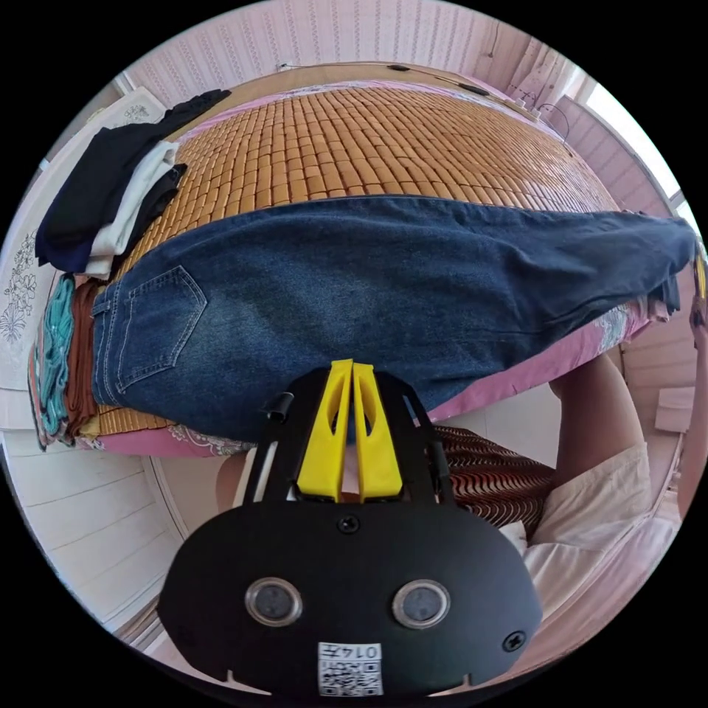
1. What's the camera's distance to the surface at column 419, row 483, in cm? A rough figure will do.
6 cm.
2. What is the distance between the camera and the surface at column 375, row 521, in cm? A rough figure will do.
5 cm.
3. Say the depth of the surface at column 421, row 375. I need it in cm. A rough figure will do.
17 cm.
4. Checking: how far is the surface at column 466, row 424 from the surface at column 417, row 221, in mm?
721 mm.
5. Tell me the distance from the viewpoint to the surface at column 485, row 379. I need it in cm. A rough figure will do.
20 cm.
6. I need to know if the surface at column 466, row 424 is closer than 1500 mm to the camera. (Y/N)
Y.
